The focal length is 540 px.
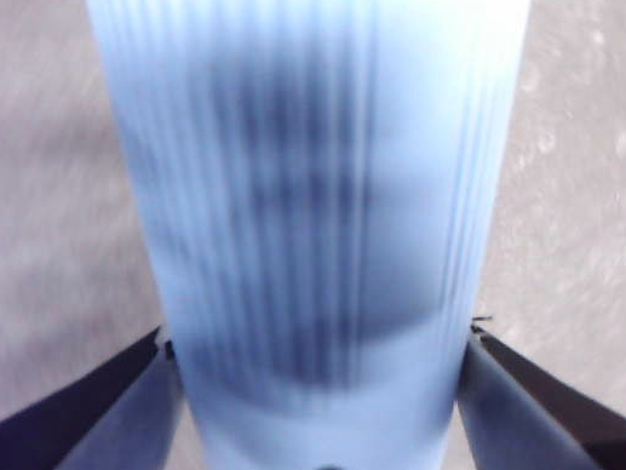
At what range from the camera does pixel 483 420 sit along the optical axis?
4.26 inches

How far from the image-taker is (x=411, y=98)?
0.216ft

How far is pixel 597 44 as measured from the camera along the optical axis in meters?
0.309

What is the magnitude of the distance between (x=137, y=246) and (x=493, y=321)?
0.670 ft

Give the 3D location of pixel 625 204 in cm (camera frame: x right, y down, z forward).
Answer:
(20.9, -2.1, 36.4)

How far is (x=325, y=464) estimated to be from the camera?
9.8cm

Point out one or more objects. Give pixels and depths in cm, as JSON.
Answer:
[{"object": "cup", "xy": [313, 167], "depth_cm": 6.8}]

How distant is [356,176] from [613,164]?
0.335m

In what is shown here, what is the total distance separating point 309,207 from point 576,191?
301 millimetres

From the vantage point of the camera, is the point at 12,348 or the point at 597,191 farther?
the point at 597,191

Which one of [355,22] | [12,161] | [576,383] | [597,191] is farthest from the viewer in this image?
[576,383]

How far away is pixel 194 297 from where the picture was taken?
8.5cm

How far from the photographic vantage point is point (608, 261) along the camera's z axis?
1.195 feet

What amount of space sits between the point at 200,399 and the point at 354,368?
33 millimetres

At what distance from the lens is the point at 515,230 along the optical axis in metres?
0.296

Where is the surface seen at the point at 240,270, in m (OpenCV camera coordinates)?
(-0.010, 0.005, 0.078)

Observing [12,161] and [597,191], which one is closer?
[12,161]

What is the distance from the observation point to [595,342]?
374mm
